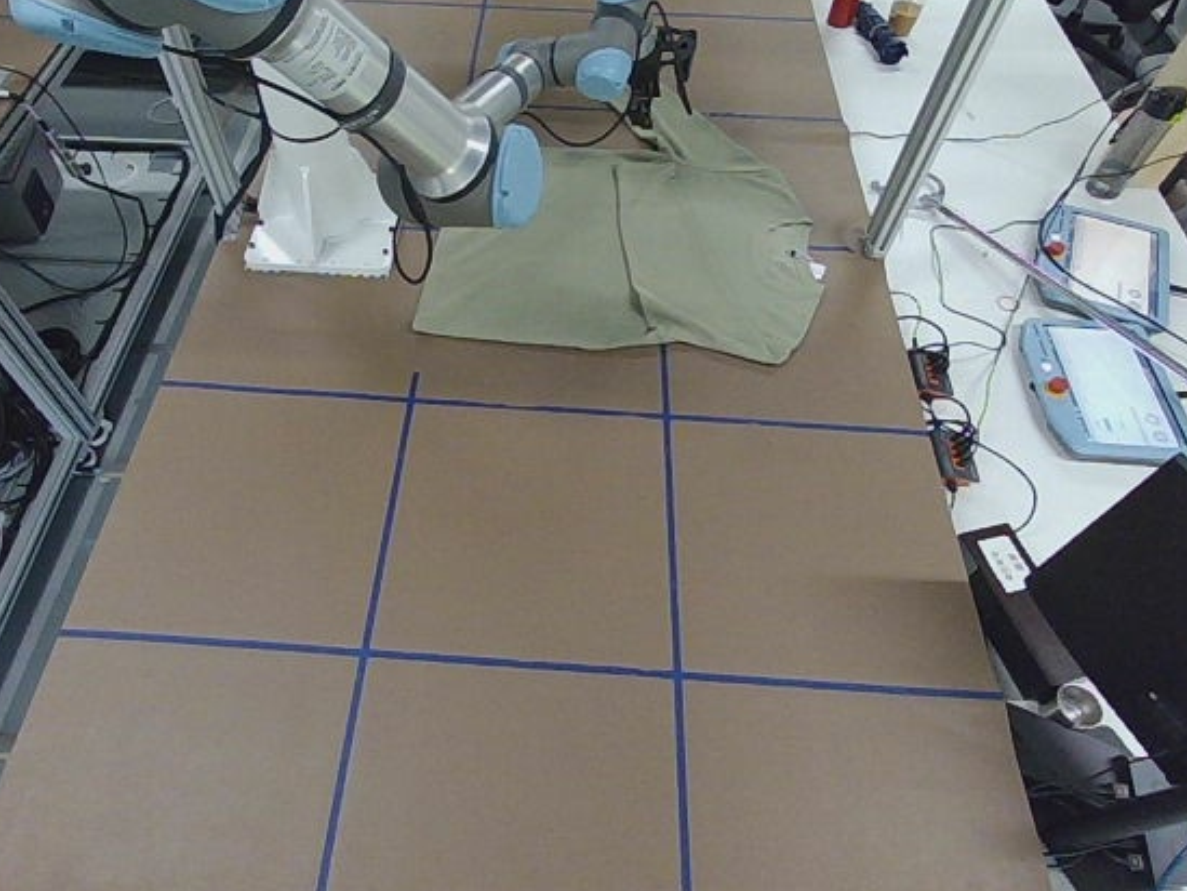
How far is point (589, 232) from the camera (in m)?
1.47
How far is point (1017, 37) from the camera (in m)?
2.06
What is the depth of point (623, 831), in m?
0.91
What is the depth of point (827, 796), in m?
0.92
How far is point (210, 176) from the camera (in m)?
1.38
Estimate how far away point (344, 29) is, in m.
0.70
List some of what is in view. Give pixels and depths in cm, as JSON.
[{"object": "iced coffee cup", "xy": [907, 1], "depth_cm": 203.6}, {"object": "folded dark blue umbrella", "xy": [872, 24], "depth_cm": 203.1}, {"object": "black laptop", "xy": [1114, 621], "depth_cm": 89.6}]
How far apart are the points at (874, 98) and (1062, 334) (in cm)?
78.1
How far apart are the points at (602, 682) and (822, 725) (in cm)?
27.0
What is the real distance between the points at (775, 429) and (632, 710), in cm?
49.3
